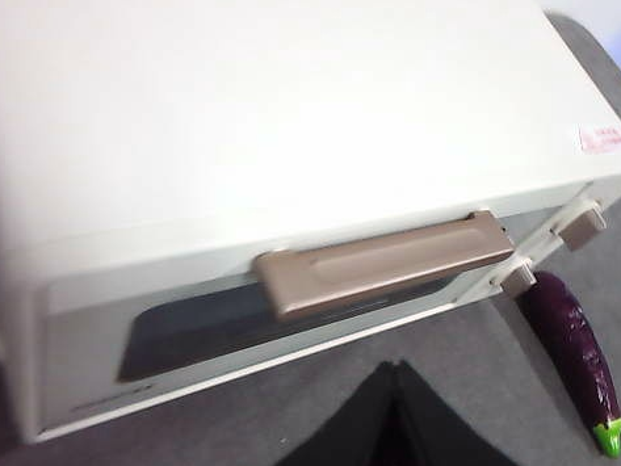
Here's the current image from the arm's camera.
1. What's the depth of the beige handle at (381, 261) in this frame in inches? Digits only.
10.2
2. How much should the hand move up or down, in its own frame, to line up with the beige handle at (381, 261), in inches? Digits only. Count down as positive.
0.8
